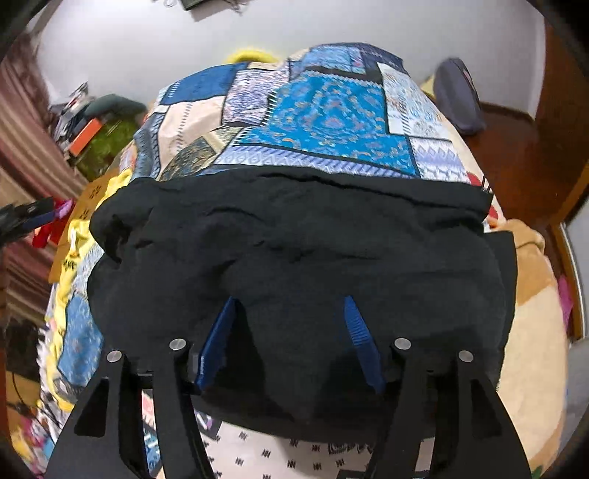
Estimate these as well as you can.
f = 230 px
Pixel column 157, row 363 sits 6.3 cm from the camera.
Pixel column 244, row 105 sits 46.3 cm from the camera.
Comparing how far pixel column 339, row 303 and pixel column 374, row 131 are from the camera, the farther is pixel column 374, row 131.
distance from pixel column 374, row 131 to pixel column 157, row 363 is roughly 40.3 cm
